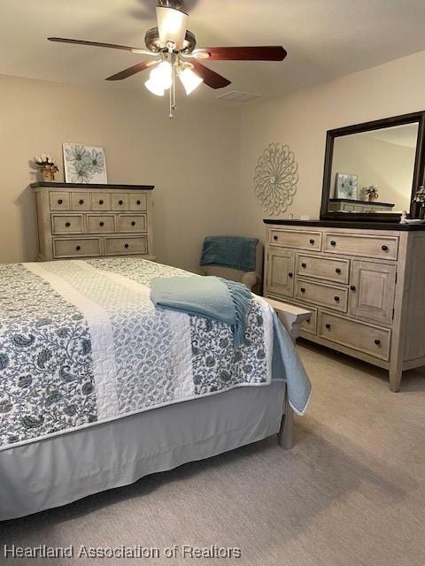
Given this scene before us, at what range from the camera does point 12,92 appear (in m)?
3.82

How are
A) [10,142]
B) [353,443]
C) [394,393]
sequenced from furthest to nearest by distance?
1. [10,142]
2. [394,393]
3. [353,443]

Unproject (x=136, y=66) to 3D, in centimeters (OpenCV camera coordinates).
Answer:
(-48, -136, 262)

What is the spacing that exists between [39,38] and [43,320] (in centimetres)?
240

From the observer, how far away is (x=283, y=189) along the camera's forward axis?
14.8ft

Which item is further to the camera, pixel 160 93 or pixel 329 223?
pixel 329 223

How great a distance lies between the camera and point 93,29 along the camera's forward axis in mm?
2801

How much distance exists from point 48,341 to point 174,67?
6.54 feet

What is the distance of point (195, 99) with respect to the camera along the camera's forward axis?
15.0ft

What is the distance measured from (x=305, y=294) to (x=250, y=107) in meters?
2.55

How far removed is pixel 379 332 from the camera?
2.96m

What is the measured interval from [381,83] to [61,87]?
9.56 ft

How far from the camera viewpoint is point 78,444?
5.27ft

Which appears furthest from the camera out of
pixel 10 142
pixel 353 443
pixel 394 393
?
pixel 10 142

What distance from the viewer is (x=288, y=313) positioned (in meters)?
1.99

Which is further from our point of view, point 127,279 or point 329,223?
point 329,223

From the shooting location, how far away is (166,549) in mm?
1526

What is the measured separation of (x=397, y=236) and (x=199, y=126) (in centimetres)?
290

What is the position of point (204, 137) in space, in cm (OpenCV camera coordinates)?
(-9, -171, 488)

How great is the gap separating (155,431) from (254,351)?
21.8 inches

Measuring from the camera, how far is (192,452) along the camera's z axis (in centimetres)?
189

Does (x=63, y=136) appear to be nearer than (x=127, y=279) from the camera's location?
No

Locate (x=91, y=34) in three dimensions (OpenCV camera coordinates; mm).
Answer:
(-836, -1718, 2883)
